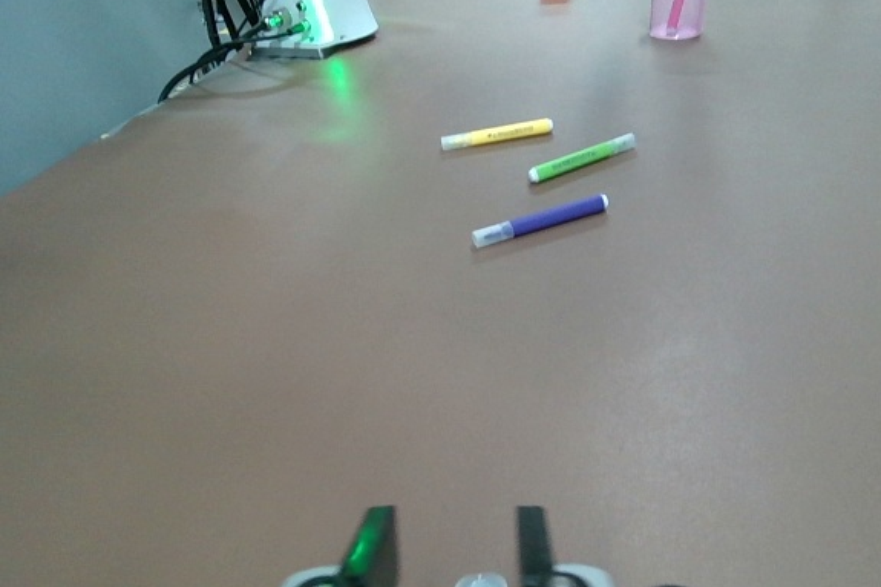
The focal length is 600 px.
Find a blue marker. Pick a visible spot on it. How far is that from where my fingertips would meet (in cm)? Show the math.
Where the fingertips would meet: at (454, 537), depth ≈ 16.4 cm
Blue marker: at (532, 222), depth ≈ 53.6 cm
Forward = object depth − fingertip depth = 53.6 − 16.4 = 37.2 cm
Right of the fingertips ≈ 4.5 cm
Down from the fingertips ≈ -14.8 cm
Distance = √(forward² + right² + down²) = √(37.2² + 4.5² + (-14.8)²) = 40.3 cm
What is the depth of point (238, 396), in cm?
41.8
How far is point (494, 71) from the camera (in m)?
0.881
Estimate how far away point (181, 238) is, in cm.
59.4
